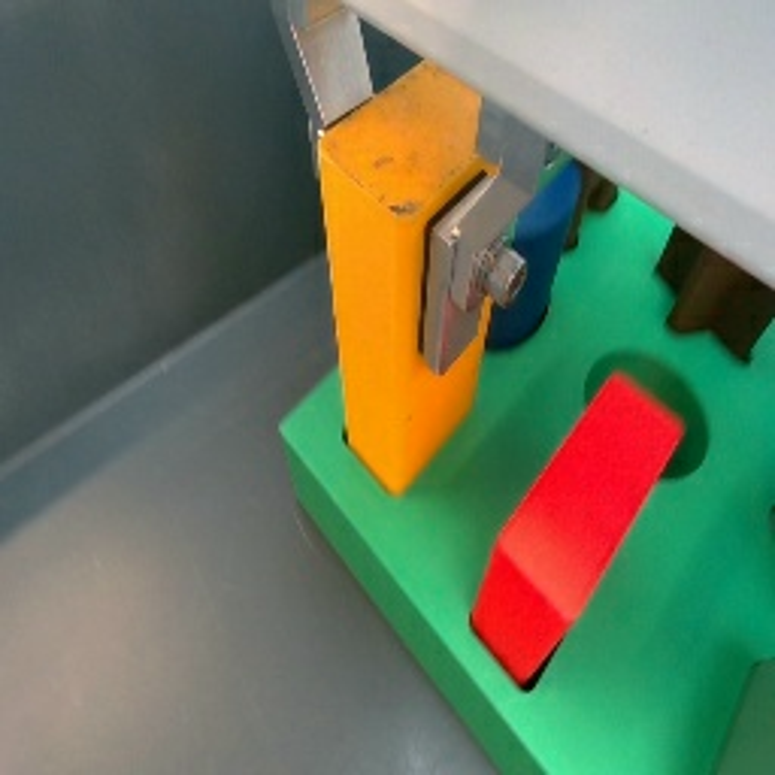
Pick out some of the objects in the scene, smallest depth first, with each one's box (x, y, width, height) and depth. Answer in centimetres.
1. red block: [472, 375, 212, 312], 12.6 cm
2. green shape sorter board: [282, 194, 493, 581], 15.9 cm
3. blue cylinder: [487, 160, 94, 188], 19.2 cm

